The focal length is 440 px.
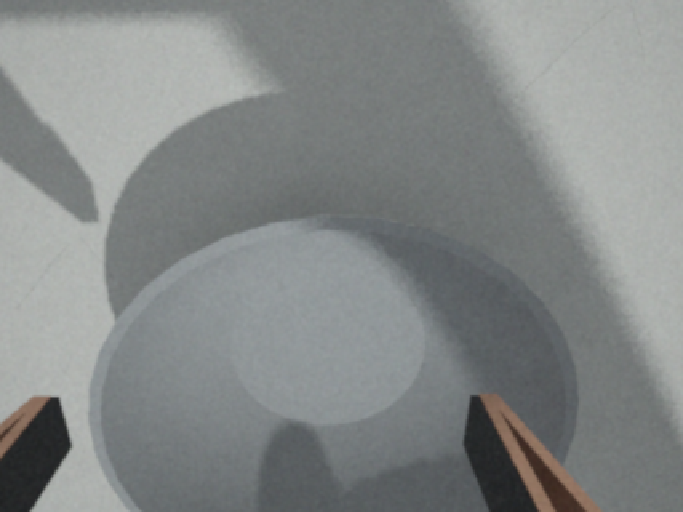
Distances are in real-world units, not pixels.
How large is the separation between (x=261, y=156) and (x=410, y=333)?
7.5 cm

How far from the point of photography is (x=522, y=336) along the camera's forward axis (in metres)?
0.119

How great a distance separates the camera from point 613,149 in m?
0.133

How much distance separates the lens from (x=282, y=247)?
4.77 inches

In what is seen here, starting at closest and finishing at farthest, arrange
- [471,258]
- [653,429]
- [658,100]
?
[471,258] < [658,100] < [653,429]

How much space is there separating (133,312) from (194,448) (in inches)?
2.65

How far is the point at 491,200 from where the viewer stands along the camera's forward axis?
137 millimetres

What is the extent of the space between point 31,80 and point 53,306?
2.81 inches

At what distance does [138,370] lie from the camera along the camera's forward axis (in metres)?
0.118

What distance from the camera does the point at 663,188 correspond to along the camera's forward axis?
0.139 m

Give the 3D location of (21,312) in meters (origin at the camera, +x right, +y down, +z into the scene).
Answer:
(-0.107, 0.019, 0.143)

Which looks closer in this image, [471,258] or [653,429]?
[471,258]

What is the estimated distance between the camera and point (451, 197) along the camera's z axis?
0.446ft

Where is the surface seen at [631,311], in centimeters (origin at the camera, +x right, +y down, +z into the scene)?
(9.8, 1.9, 15.7)

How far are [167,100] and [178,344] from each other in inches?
2.77

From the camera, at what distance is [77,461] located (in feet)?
0.562

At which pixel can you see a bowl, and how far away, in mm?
(322, 389), 158 mm
